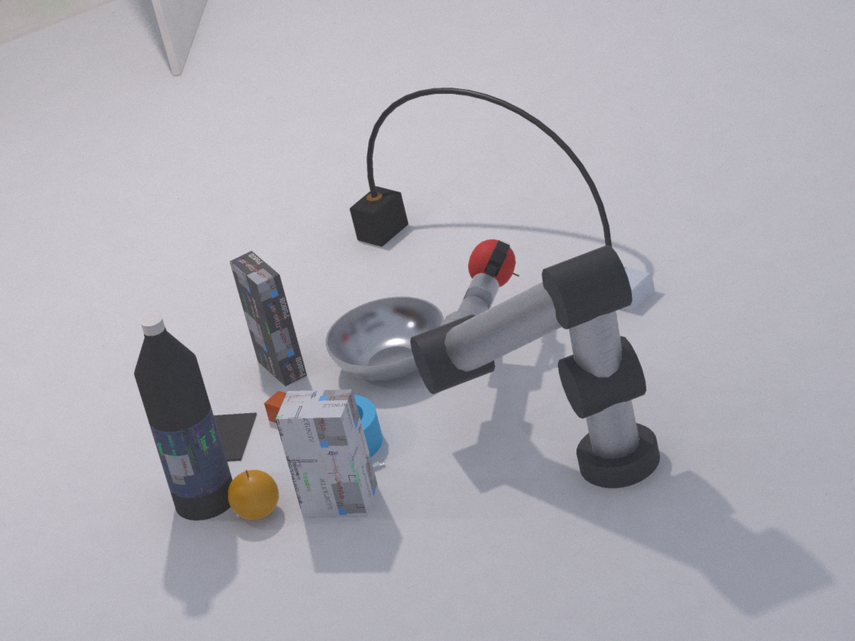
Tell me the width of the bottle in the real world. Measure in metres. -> 0.09
